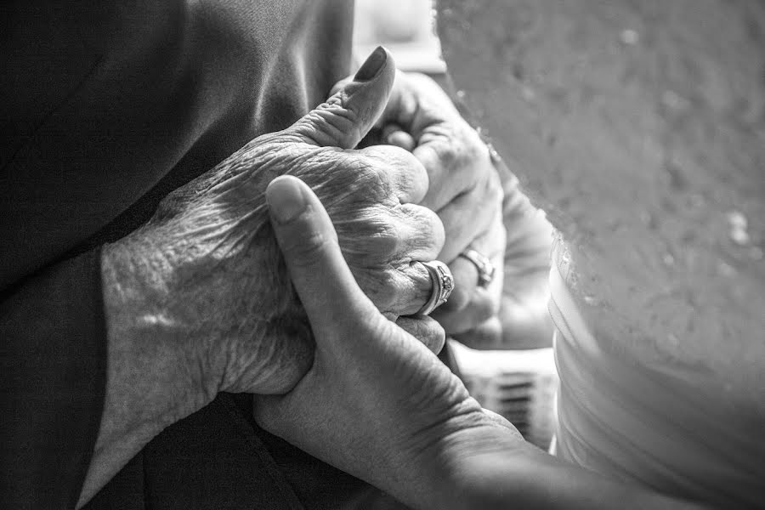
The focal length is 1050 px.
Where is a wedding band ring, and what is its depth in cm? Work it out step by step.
Pixel: (438, 286)
Endpoints: (428, 314), (442, 262)
Size in pixels = √((442 − 428)² + (314 − 262)²) = 54 px
True size ≈ 1.9 cm
Depth = focal length × true size / size in pixels = 1050 × 1.9 / 54 = 36.9 cm
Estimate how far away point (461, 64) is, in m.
0.288
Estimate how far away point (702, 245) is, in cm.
26.1
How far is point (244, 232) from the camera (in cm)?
32.4
